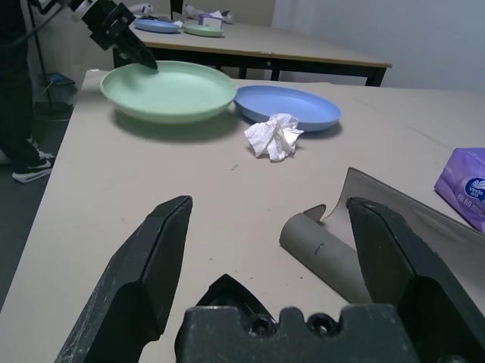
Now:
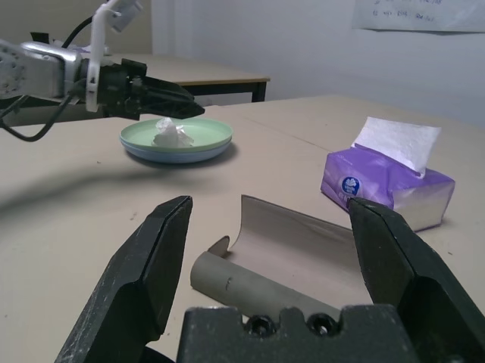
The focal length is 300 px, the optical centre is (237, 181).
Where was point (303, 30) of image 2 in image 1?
[447, 12]
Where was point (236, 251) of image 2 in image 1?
[329, 224]
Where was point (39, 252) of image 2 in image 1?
[151, 178]
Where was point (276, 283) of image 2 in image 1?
hidden
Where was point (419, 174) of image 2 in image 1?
out of view
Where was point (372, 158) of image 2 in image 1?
out of view
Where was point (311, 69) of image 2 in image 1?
[445, 60]
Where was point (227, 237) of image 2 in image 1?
[324, 206]
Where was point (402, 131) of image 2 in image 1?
out of view
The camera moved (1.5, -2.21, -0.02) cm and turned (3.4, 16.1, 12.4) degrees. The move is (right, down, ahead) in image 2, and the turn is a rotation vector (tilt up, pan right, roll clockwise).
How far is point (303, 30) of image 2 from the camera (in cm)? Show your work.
Match in image 1: (447, 12)
Lens distortion: small
Without the rotation = (447, 12) rotated by (-3.4, -16.1, -12.4) degrees = (305, 26)
Disparity in y = 26 - 30 = -4 px, too small to triangulate
Depth by eye ≈ 165.7 cm
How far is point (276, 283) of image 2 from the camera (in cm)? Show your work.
Match in image 1: hidden, so can't triangulate
Depth by eye ≈ 22.0 cm
